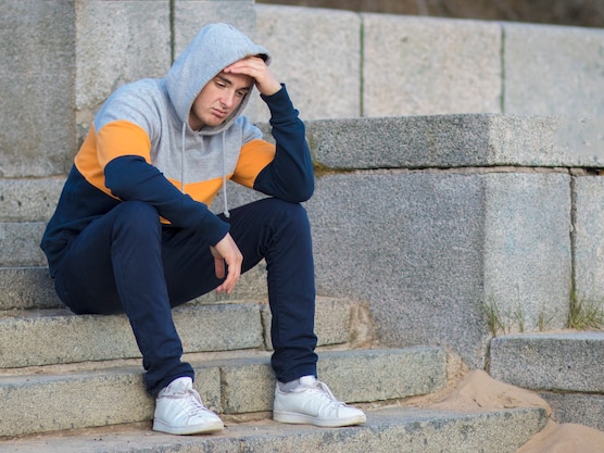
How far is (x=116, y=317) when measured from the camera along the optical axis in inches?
292

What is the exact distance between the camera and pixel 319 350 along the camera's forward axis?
845cm

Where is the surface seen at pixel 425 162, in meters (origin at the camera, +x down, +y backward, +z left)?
(-0.25, -8.47, -0.47)

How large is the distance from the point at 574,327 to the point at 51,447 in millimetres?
2990

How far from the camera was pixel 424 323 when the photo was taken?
28.1ft

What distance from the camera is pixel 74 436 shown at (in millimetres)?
6617

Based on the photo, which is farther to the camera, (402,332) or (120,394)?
(402,332)

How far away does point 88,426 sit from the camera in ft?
22.0

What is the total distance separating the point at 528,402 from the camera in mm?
8091

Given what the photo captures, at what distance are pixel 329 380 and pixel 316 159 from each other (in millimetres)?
1539

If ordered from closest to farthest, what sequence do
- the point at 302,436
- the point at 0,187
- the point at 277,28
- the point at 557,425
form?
the point at 302,436 < the point at 557,425 < the point at 0,187 < the point at 277,28

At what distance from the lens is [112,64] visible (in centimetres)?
1002

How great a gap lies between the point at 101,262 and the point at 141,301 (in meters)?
0.38

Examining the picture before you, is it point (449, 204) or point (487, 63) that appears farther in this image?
point (487, 63)

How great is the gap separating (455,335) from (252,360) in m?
1.06

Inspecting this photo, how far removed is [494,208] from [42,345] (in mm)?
1932

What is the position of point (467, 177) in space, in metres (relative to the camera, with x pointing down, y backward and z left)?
(-0.18, -8.27, -0.62)

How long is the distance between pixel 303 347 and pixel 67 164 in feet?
10.3

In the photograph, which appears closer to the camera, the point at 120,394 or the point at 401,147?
the point at 120,394

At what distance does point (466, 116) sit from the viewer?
27.2ft

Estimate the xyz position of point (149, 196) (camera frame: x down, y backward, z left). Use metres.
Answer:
(-0.09, -6.64, 0.46)

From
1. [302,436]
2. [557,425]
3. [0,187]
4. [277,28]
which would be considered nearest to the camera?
[302,436]

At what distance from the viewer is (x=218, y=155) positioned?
7.56 metres
